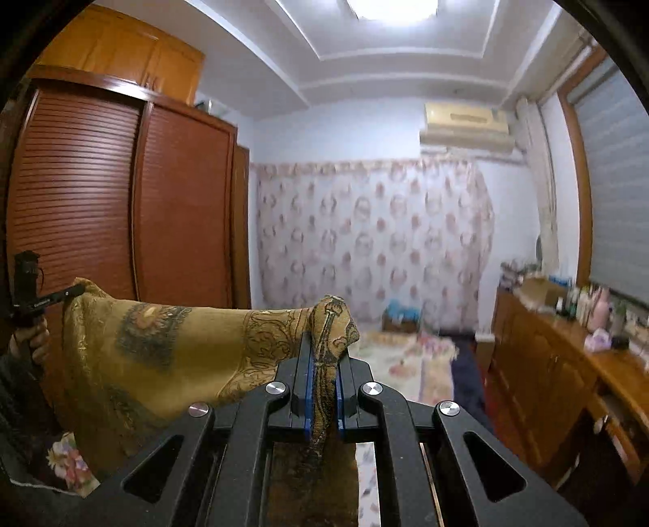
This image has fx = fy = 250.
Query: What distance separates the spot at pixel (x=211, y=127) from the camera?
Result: It's 1167 mm away.
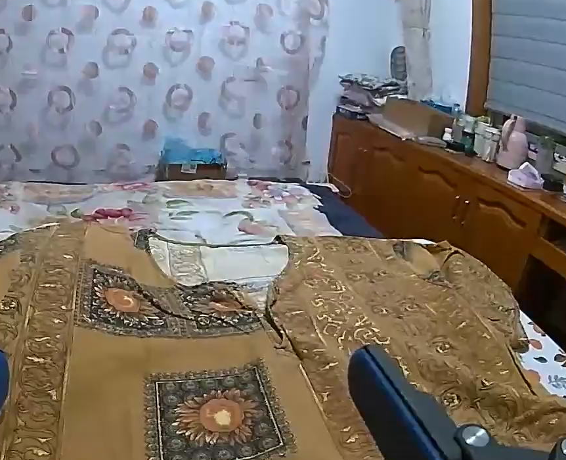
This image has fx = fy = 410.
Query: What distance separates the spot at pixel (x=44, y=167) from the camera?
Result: It's 1860 mm away.
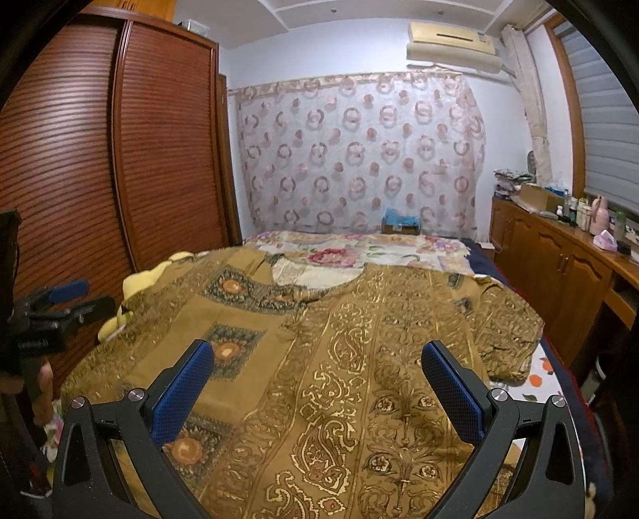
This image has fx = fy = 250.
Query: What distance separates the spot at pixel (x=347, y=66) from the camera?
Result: It's 1671 mm away.
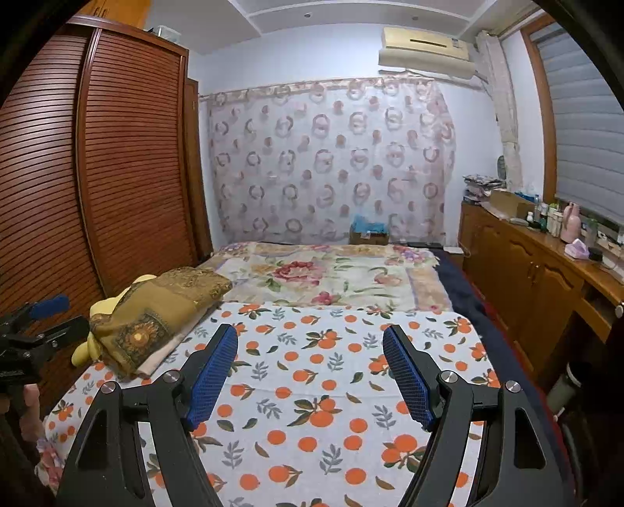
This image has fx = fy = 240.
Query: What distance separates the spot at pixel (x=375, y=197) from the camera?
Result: It's 2003 mm away.
